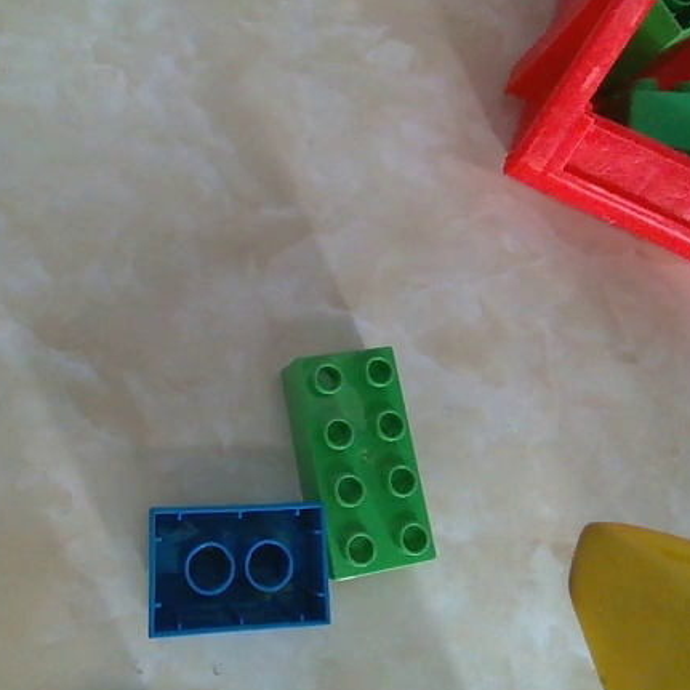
To get to the green eight-stud lego at (361, 463), must the overturned blue lego at (236, 569) move right or left in the picture? -> right
Measured from the green eight-stud lego at (361, 463), is the overturned blue lego at (236, 569) up or down in the camera frame? -> down
